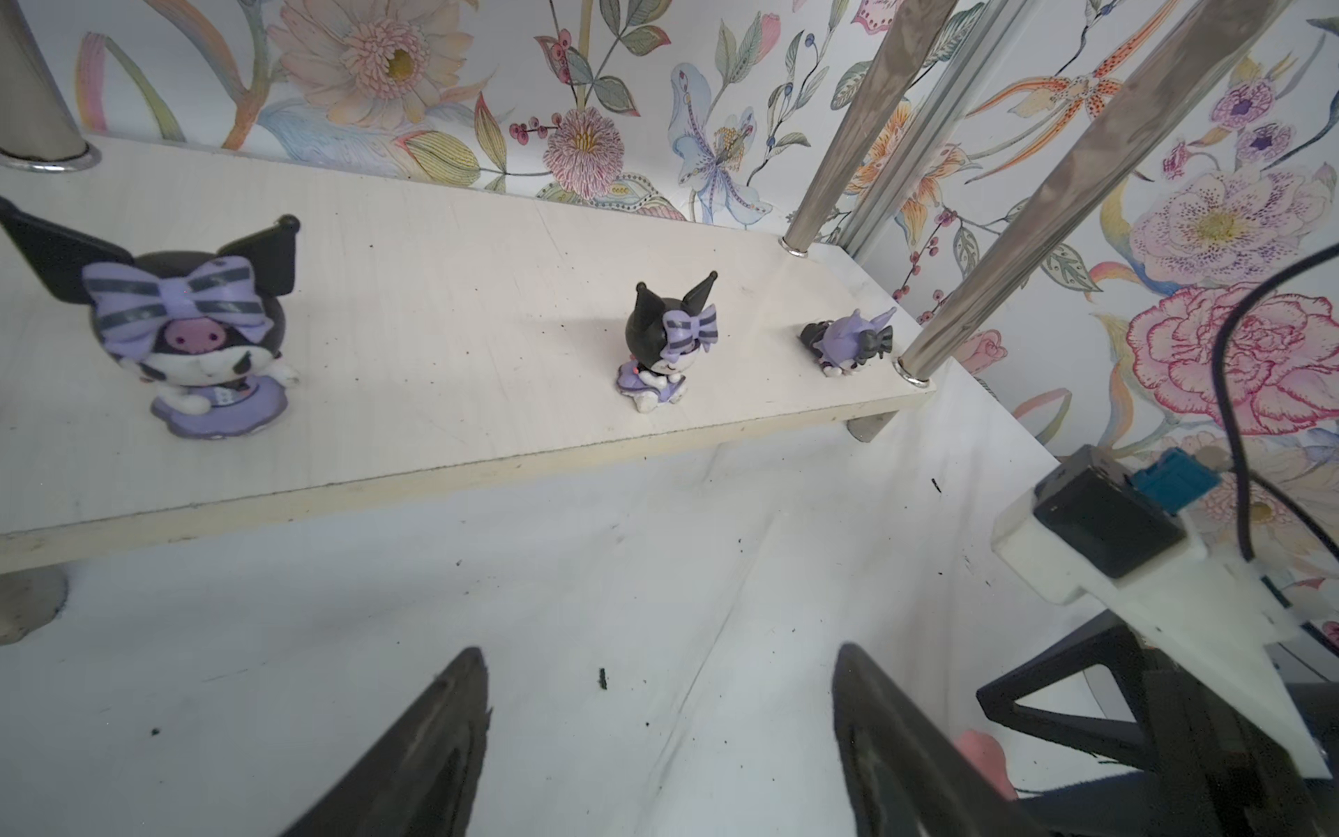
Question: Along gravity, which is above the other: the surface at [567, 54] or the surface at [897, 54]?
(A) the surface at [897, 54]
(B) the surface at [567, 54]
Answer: A

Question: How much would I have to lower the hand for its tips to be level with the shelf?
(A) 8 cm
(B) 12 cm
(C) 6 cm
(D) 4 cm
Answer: C

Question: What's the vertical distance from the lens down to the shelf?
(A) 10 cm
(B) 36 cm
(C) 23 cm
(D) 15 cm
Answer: D

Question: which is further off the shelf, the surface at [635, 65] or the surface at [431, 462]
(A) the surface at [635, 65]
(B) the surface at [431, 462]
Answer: A

